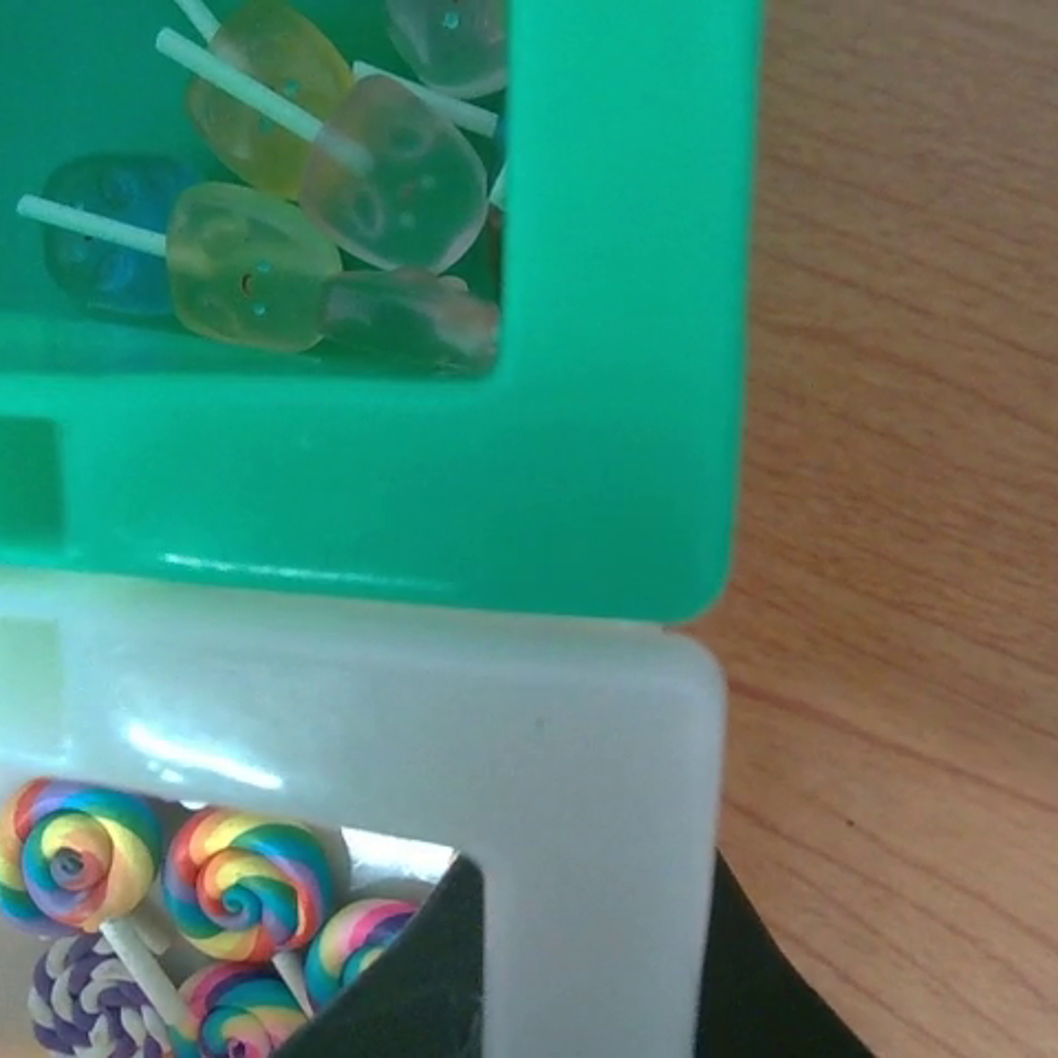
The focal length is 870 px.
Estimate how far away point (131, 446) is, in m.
0.067
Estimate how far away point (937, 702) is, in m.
0.111
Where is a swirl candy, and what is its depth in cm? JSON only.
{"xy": [364, 926], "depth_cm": 12.5}
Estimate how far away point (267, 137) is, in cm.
10.8
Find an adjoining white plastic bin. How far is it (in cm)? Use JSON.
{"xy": [541, 748], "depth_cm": 6.5}
